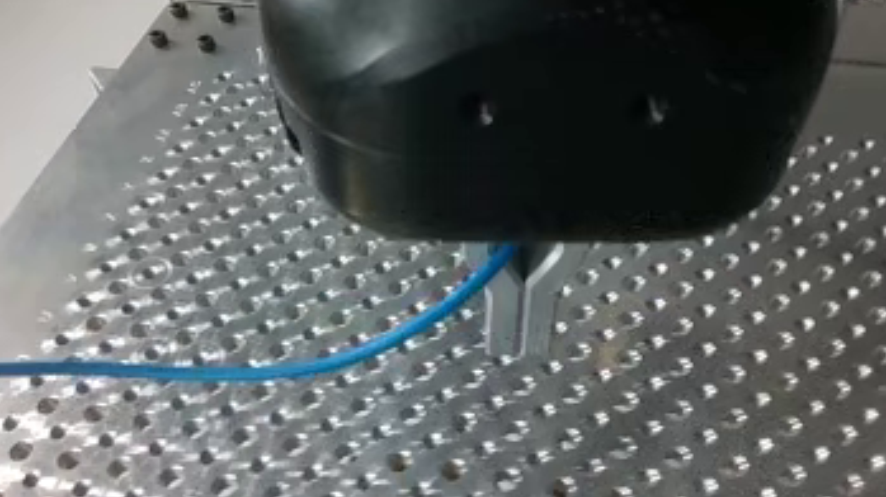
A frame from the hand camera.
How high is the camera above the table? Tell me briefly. The camera is at 253 mm.
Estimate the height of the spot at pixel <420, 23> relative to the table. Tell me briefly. It's 214 mm up.
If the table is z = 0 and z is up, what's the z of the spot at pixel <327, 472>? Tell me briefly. It's 0 mm up.
